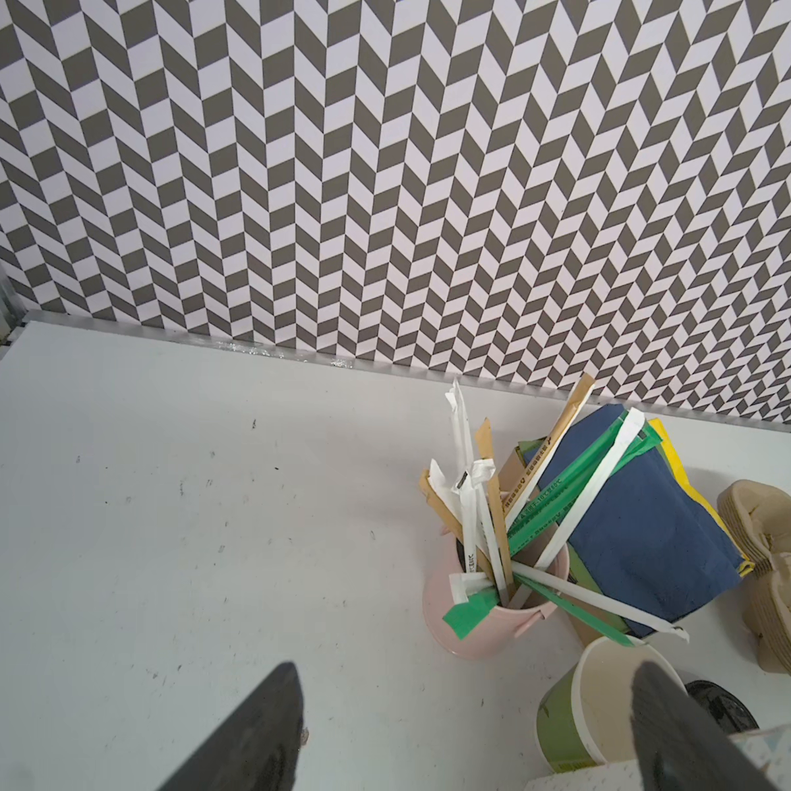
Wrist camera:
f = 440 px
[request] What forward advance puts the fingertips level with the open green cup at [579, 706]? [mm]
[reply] Approximately 132 mm.
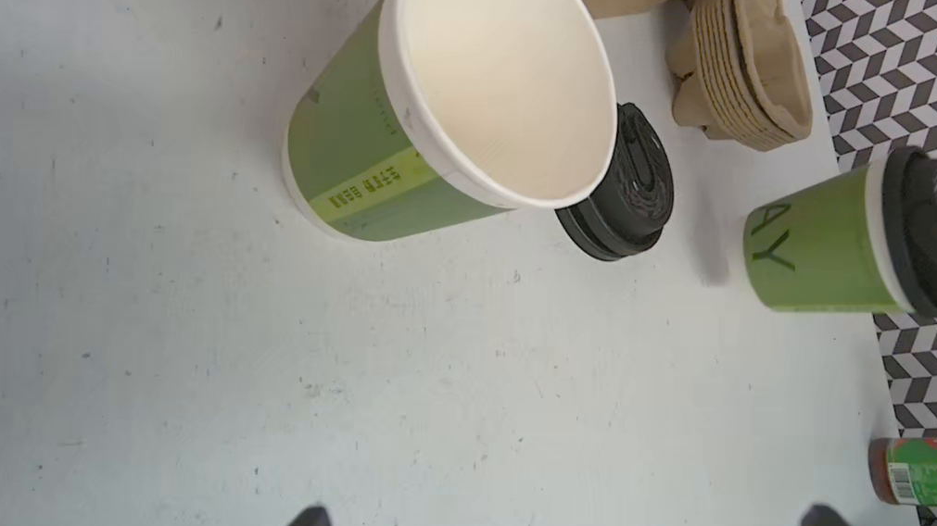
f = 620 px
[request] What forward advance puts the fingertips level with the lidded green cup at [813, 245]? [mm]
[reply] Approximately 258 mm.
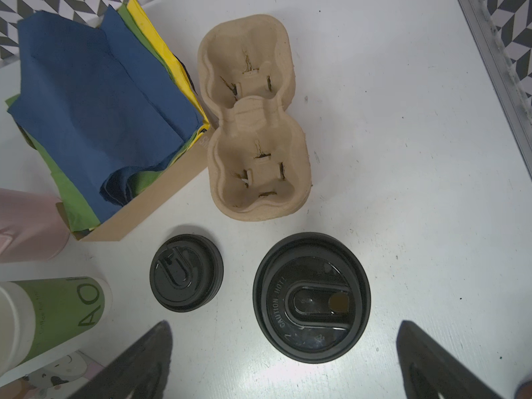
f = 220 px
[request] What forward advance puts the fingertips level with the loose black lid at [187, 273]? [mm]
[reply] Approximately 141 mm.
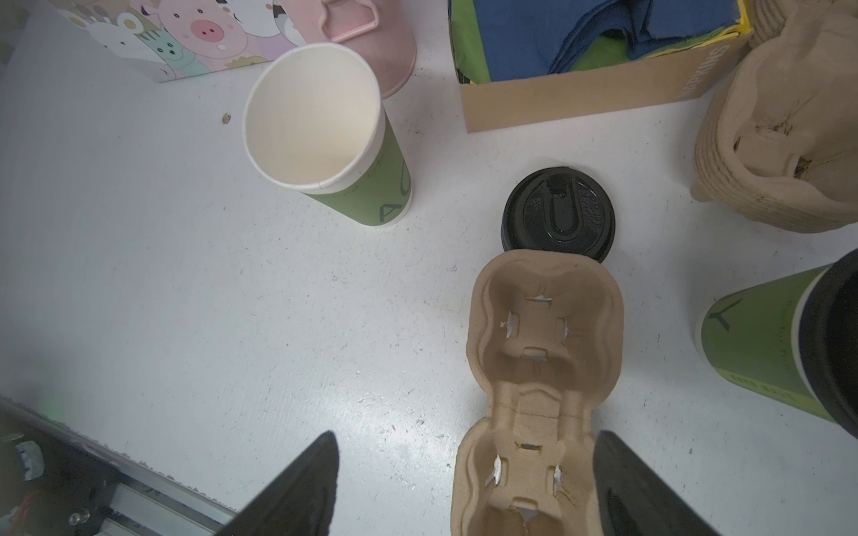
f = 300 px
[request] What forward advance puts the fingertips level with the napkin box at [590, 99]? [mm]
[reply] Approximately 222 mm.
